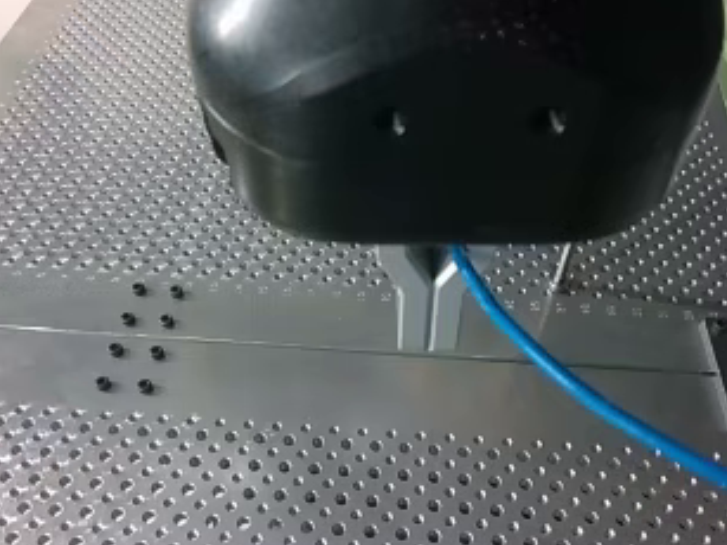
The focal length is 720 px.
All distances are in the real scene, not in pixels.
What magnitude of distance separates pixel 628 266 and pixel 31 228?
509mm

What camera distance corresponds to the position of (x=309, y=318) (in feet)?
1.84

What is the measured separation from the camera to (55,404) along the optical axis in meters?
0.51

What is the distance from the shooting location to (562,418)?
1.649ft

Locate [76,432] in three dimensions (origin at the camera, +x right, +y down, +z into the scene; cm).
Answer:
(-19.6, 10.9, 49.3)

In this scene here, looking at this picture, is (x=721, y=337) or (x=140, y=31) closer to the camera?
(x=721, y=337)

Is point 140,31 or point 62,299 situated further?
point 140,31

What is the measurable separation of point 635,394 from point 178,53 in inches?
23.65

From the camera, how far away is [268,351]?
1.772 feet

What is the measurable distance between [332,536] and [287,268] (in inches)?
9.12

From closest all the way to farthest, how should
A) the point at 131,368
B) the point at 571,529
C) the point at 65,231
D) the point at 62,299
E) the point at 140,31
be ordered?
1. the point at 571,529
2. the point at 131,368
3. the point at 62,299
4. the point at 65,231
5. the point at 140,31

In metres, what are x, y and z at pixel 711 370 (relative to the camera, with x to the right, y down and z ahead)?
(0.259, 0.073, 0.531)

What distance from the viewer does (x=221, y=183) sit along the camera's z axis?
2.197 feet

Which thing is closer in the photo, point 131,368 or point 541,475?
point 541,475

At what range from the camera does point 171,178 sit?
0.67m

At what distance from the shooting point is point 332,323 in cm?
55.9

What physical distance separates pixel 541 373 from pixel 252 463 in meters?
0.22

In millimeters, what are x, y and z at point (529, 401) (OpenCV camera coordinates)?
(119, 93, 512)

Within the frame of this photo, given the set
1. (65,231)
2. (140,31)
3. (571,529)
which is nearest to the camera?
(571,529)

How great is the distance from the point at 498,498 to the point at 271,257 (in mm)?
272

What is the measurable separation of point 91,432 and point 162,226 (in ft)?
0.67

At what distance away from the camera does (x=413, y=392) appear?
0.52 meters

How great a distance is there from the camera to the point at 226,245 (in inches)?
24.25
